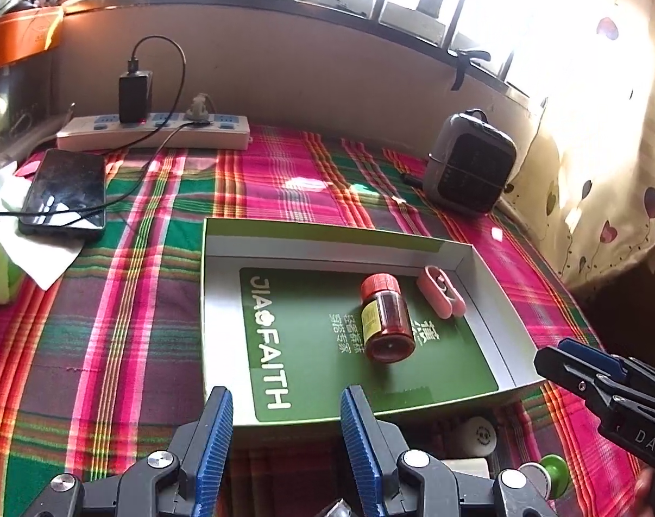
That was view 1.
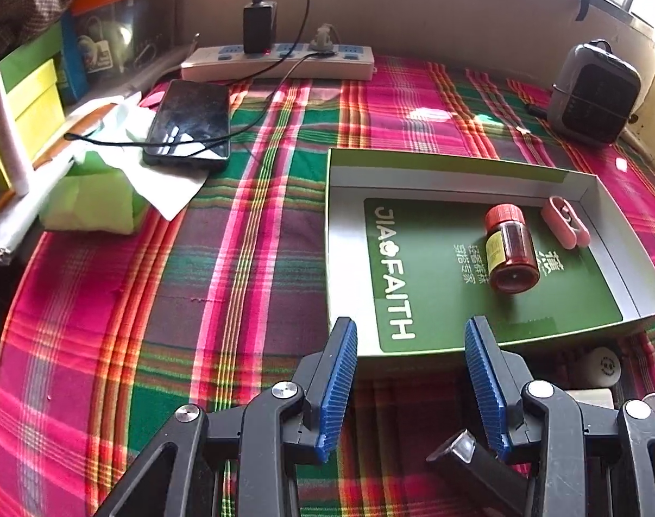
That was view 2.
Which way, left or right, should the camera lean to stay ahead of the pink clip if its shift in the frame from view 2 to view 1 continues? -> Left
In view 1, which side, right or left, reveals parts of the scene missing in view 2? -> Right
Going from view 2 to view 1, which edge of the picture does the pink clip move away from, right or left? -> Right
